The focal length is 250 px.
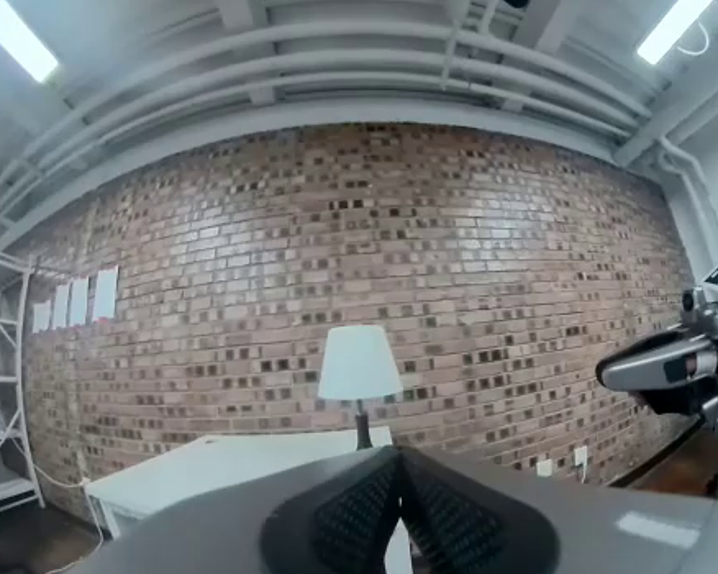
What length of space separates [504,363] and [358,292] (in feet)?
2.411

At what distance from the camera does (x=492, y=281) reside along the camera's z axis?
1.076 m

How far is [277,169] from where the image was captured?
50.86 inches

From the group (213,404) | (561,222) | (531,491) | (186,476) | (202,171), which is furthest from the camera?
(202,171)

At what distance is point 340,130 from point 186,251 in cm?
105.7

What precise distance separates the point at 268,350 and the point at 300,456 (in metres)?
0.486

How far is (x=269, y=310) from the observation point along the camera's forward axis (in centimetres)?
106.4

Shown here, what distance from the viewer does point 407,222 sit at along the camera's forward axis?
1.173 metres

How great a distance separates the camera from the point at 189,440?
90.8cm

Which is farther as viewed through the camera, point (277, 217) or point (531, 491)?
point (277, 217)

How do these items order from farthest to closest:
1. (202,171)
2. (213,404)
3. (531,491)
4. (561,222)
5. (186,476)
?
(202,171) > (561,222) > (213,404) > (186,476) > (531,491)

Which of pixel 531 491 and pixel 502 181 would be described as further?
pixel 502 181

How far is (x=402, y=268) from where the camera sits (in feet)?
3.621

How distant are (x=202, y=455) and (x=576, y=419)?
166.2cm

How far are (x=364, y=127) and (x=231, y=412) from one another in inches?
64.37

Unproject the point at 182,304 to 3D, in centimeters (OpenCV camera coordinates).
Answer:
(-84.7, 5.8, 109.1)

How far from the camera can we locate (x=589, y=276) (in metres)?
1.079

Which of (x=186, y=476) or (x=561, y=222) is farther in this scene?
(x=561, y=222)

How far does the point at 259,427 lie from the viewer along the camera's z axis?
3.023 feet

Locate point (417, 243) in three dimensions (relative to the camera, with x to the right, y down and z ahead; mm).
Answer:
(267, -207, 1139)

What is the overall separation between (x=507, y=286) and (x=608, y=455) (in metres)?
1.185

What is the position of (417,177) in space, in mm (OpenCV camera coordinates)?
(291, -582, 1254)

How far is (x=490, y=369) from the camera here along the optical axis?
0.954m
